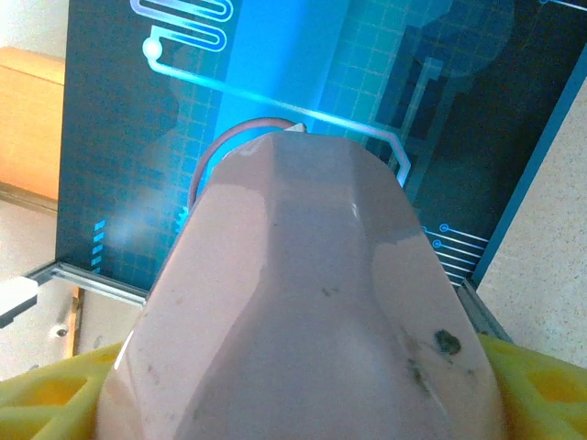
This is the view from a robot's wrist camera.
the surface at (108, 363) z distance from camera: 7.5 centimetres
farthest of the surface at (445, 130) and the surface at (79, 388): the surface at (445, 130)
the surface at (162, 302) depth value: 7.3 centimetres
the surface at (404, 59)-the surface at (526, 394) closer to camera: the surface at (526, 394)
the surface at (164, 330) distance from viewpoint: 6.7 centimetres
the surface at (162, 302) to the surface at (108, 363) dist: 1.9 centimetres
